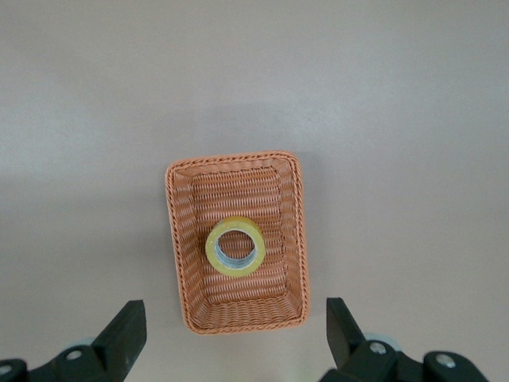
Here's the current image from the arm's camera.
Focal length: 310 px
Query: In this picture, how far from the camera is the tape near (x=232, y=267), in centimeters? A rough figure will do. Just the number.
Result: 60
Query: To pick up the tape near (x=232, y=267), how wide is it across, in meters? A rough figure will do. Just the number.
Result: 0.11
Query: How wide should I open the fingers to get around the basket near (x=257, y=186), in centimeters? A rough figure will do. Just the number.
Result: 24
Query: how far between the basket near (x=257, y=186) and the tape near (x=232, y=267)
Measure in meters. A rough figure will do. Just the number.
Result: 0.16
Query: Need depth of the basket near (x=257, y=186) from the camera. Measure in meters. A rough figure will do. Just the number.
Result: 0.61
